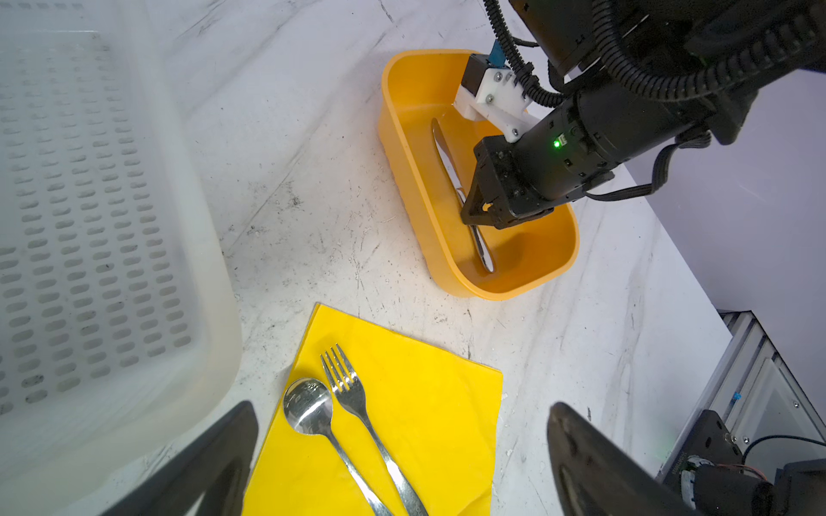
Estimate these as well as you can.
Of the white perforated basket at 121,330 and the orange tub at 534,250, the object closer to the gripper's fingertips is the white perforated basket.
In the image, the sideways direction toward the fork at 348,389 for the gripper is left.
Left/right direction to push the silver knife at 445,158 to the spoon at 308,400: left.
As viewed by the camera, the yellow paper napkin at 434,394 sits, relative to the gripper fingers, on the right.
